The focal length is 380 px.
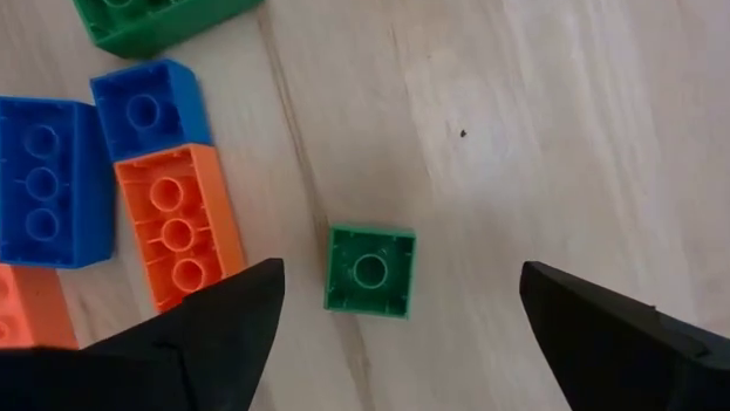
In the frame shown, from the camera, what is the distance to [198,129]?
151 millimetres

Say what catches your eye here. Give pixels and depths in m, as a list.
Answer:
- orange block [179,233]: 0.148 m
- bare table [557,124]: 0.153 m
- small green block [369,272]: 0.145 m

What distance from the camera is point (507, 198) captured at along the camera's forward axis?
15.6 centimetres

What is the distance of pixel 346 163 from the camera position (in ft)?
0.522

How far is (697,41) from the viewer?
147mm

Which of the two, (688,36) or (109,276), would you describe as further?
(109,276)

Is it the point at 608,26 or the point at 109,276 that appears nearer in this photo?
the point at 608,26

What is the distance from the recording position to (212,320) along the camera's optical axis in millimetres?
66

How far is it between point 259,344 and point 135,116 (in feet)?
0.355

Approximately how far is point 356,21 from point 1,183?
0.152 m

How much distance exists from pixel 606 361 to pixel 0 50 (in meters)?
0.245

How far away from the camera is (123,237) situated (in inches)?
6.61

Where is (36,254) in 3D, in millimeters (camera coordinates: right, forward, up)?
(-131, 151, -20)

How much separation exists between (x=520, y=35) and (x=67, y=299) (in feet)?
0.751

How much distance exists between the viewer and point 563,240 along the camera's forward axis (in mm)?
157

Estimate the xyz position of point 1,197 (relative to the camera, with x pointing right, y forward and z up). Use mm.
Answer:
(-140, 147, 3)

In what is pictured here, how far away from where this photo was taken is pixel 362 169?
15.9cm
